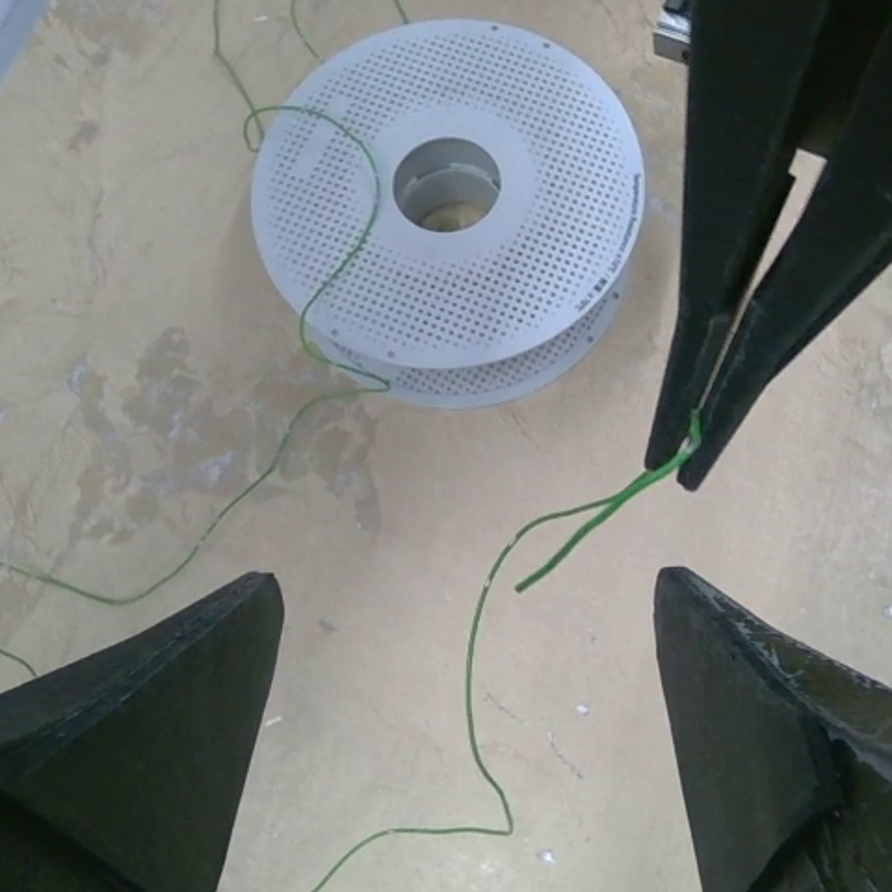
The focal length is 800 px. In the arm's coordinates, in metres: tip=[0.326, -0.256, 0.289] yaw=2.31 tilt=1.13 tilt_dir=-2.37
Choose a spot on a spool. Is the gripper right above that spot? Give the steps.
Spool: pixel (467, 307)
Going straight down, the gripper lands at: (528, 657)
Gap right in the picture ≈ -0.026 m
Gap up in the picture ≈ 0.160 m
Picture right, in the arm's axes = (cos(yaw), sin(yaw)) = (cos(2.31), sin(2.31)) = (-0.674, 0.739)
Picture up, in the arm's axes = (-sin(yaw), cos(yaw)) = (-0.739, -0.674)
Move = gap right · picture right + gap up · picture up = -0.026 · (-0.674, 0.739) + 0.160 · (-0.739, -0.674) = (-0.101, -0.127) m
Goal = tip + move = (0.326, -0.256) + (-0.101, -0.127) = (0.225, -0.383) m
Length of the move = √((-0.101)² + (-0.127)²) = 0.162 m
Lined up (within 0.02 m)? 0.162 ≥ 0.02, so no
